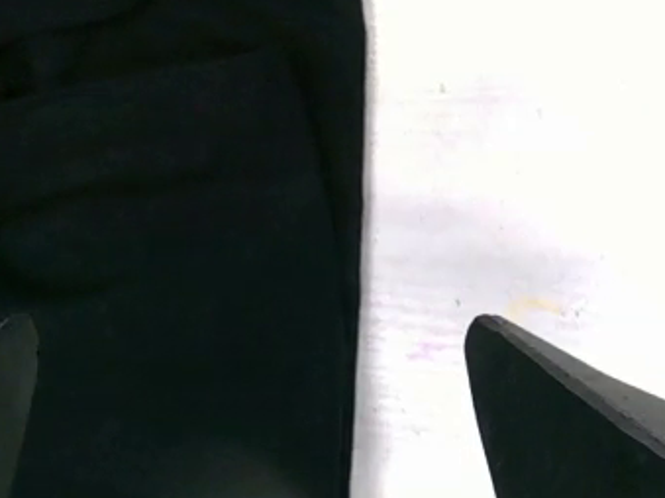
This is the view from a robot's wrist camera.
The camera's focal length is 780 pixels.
> How far left or right of the fingertips is the black cloth @ (30, 48)?
1) right: 0.075 meters
2) left: 0.075 meters
2
> Estimate the camera's range to the black cloth @ (30, 48).
1) 0.258 meters
2) 0.547 meters
3) 1.162 meters
1
